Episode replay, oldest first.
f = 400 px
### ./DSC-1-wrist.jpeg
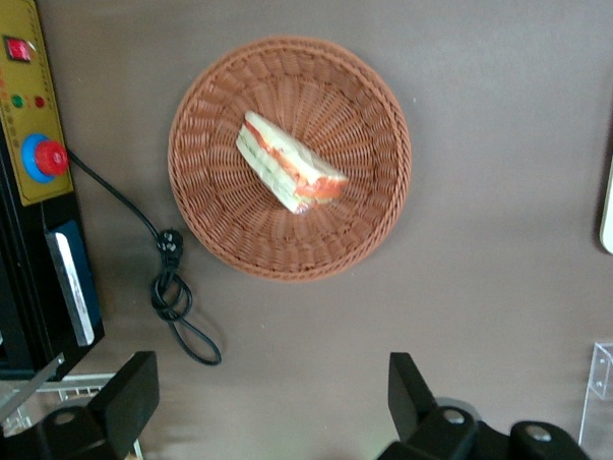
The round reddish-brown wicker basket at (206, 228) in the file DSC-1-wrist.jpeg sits 51.1 centimetres from the camera.
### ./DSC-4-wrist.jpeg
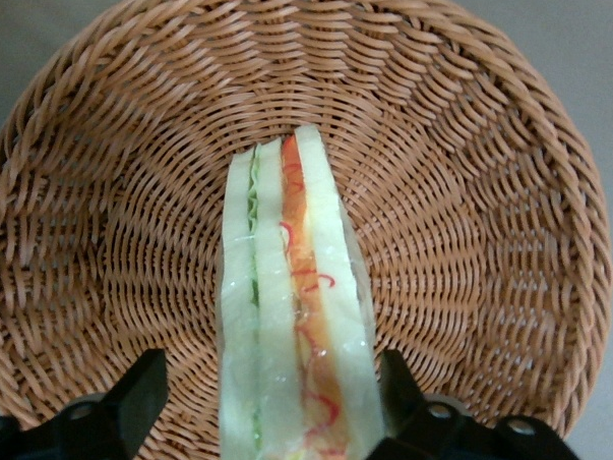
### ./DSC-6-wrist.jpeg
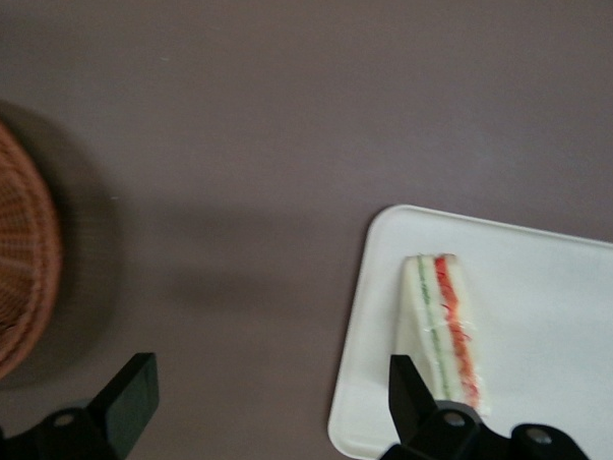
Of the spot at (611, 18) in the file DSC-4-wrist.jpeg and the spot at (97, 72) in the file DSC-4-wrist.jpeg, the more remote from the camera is the spot at (611, 18) in the file DSC-4-wrist.jpeg.
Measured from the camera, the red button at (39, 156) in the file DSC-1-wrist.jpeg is 45.5 centimetres away.
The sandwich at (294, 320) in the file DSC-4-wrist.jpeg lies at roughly 13.0 centimetres from the camera.
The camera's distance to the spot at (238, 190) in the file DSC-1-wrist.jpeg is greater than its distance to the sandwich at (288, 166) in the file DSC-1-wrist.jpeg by 10.8 centimetres.
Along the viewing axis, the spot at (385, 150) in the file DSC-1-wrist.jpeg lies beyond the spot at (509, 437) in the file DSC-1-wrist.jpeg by 38.5 centimetres.
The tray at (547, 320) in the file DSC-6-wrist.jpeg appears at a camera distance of 38.8 centimetres.
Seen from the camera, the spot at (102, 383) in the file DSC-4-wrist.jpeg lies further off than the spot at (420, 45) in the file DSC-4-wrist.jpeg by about 4.2 centimetres.
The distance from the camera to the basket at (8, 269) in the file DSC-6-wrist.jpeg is 37.9 centimetres.
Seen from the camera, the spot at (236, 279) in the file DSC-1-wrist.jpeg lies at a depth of 58.0 centimetres.
